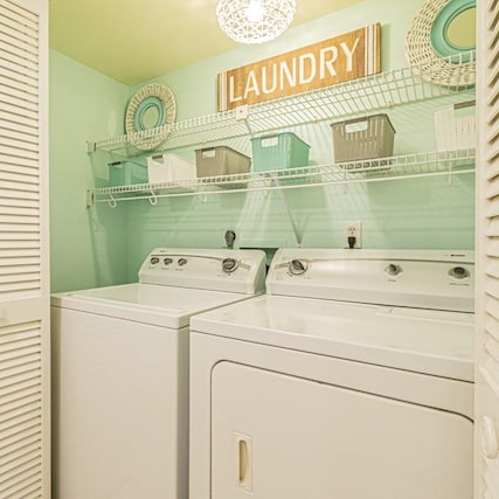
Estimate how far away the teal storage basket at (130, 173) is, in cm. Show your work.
Endpoints: (108, 173), (147, 171)
Real size ≈ 25.3 cm
Apparent size = √((147 − 108)² + (173 − 171)²) = 39 px
Focal length ≈ 350 px
Depth = focal length × real size / apparent size = 350 × 25.3 / 39 = 227.1 cm
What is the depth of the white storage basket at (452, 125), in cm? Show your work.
Endpoints: (455, 103), (455, 150)
Real size ≈ 17.2 cm
Apparent size = 150 − 103 = 47 px
Depth = focal length × real size / apparent size = 350 × 17.2 / 47 = 128.1 cm
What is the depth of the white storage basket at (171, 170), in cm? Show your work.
Endpoints: (147, 170), (195, 165)
Real size ≈ 27.2 cm
Apparent size = √((195 − 147)² + (170 − 165)²) = 48 px
Depth = focal length × real size / apparent size = 350 × 27.2 / 48 = 198.3 cm
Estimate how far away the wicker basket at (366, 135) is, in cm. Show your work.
Endpoints: (332, 141), (395, 133)
Real size ≈ 26.7 cm
Apparent size = √((395 − 332)² + (141 − 133)²) = 64 px
Depth = focal length × real size / apparent size = 350 × 26.7 / 64 = 146.0 cm
